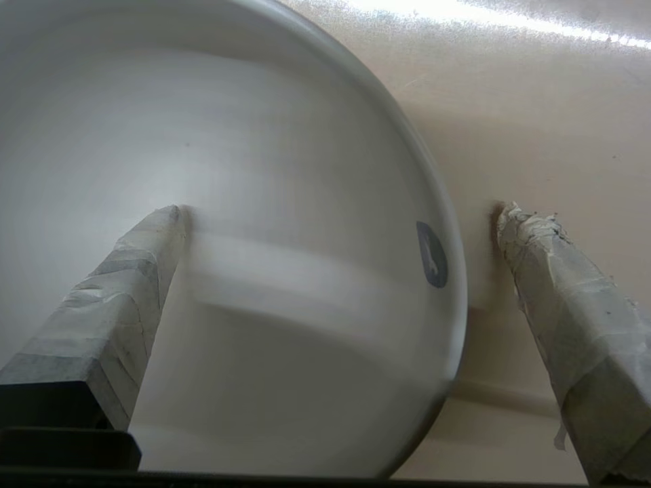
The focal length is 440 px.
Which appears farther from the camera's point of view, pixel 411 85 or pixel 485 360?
pixel 485 360

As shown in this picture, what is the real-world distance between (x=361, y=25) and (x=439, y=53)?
0.023 m

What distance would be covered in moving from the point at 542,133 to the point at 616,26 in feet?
0.103

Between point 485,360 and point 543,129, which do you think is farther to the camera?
point 485,360

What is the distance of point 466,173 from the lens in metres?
0.130

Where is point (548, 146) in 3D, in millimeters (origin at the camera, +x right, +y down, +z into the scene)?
(64, -28, 127)

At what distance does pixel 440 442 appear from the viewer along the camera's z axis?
161 mm

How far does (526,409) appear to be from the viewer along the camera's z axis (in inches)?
6.13

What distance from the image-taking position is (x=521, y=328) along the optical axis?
0.146 metres

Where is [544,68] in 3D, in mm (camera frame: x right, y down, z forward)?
(60, -48, 121)

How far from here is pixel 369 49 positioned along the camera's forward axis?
12.1 centimetres

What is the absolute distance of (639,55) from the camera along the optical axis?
11.9 cm

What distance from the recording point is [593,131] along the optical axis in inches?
4.94

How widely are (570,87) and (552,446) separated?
0.406 ft

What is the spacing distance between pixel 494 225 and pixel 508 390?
0.061 m

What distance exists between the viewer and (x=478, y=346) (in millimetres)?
149

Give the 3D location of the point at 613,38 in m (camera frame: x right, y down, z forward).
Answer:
(0.076, -0.055, 0.118)

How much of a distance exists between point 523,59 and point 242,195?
0.086 m

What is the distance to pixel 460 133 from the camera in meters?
0.127

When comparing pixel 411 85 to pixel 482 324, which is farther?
pixel 482 324

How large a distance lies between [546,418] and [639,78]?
11.3cm
